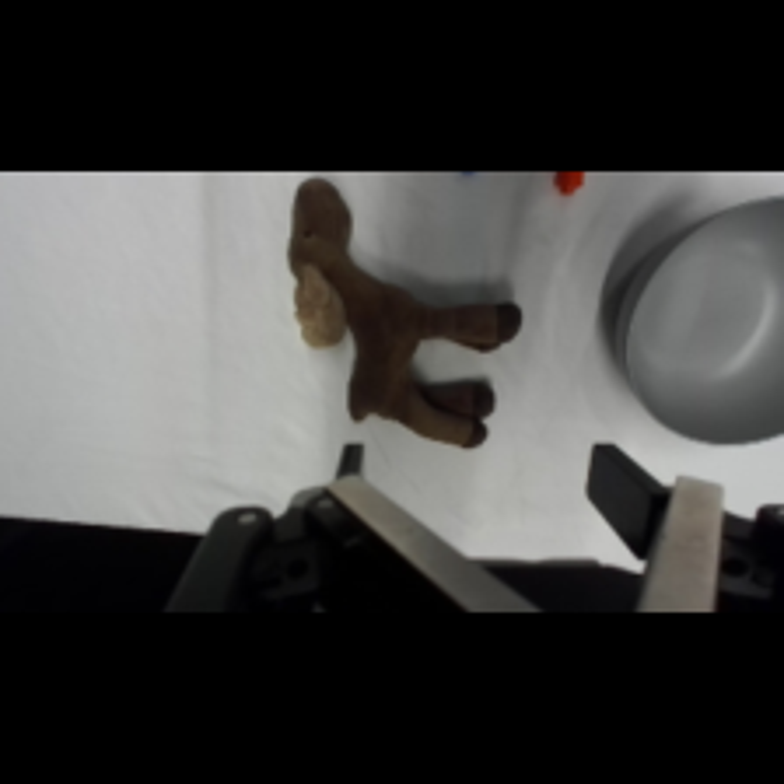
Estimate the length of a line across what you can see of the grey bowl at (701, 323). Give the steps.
True span ~ 16.4 cm
Edges: (700, 225), (700, 439)
Span in pixels = 439 - 225 = 214 px
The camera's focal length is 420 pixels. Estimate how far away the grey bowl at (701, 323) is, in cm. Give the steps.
Depth = focal length * true span / span in pixels = 420 * 16.4 / 214 = 32.2 cm
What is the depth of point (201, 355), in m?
0.377
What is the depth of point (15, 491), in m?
0.433
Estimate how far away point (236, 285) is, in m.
0.355
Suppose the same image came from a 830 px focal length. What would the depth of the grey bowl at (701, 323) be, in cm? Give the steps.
Depth = focal length * true span / span in pixels = 830 * 16.4 / 214 = 63.6 cm
